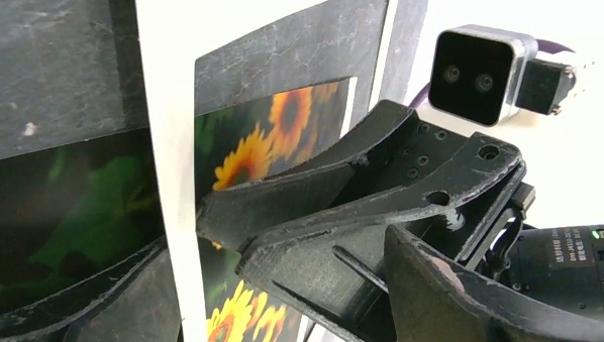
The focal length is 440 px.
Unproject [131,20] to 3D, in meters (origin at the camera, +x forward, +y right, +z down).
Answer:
(0.103, -0.041, -0.036)

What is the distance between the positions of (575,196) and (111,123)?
60.9cm

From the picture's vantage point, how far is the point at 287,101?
205 mm

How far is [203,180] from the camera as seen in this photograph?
0.153 m

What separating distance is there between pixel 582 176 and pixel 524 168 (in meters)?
0.454

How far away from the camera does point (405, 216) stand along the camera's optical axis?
0.154 meters

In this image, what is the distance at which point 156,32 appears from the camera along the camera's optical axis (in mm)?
110

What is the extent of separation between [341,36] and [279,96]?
82mm

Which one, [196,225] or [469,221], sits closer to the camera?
[196,225]

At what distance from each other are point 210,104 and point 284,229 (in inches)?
1.91

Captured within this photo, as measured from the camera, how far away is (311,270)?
0.145 metres

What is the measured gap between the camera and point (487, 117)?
0.716 ft

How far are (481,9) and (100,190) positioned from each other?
0.550 metres

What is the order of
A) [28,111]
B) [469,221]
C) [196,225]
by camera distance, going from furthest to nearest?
[469,221] > [196,225] > [28,111]

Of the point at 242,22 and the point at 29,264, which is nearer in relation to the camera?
the point at 29,264

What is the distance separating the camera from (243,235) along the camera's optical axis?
0.160m

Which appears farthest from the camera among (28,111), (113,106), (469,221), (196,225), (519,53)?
(519,53)

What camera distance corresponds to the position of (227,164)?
0.550 ft

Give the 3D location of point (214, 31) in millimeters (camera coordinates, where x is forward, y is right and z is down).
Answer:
(136, -27, -43)

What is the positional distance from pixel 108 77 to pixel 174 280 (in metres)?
0.060

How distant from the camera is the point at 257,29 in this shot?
0.525 ft

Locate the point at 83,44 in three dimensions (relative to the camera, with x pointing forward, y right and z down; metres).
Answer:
(0.092, -0.047, -0.027)

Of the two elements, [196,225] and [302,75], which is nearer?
[196,225]
